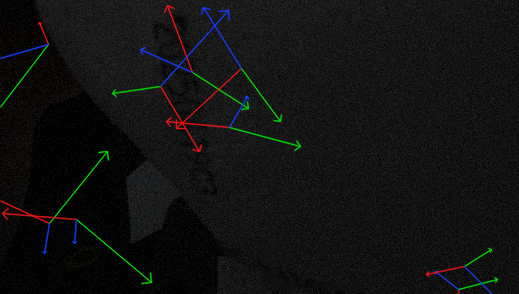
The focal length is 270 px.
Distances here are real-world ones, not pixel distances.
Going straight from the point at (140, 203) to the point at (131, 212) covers 0.015 metres.
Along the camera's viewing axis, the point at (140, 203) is 0.324 metres out.
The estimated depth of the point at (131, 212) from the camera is 0.323 metres.
